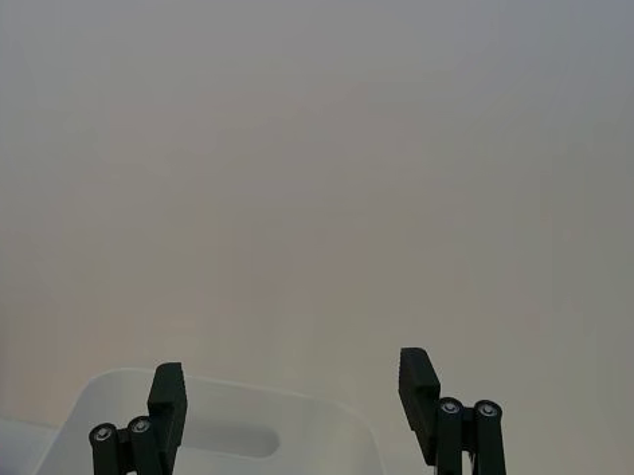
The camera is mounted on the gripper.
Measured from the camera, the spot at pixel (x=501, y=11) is 0.33 meters away.
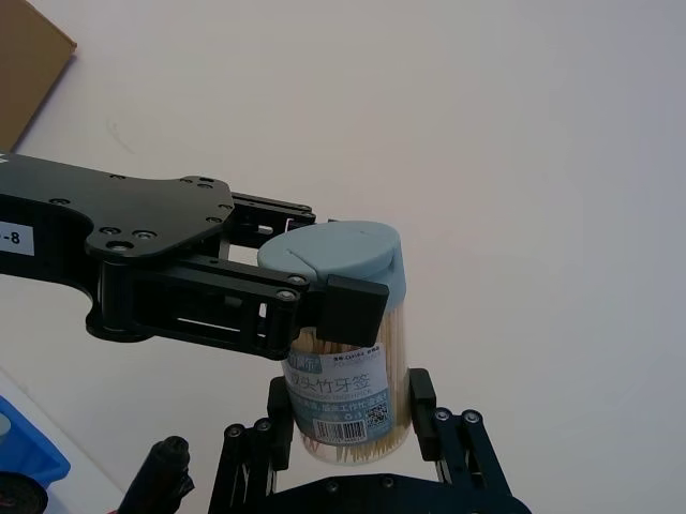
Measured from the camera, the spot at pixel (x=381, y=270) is 0.12 meters away.
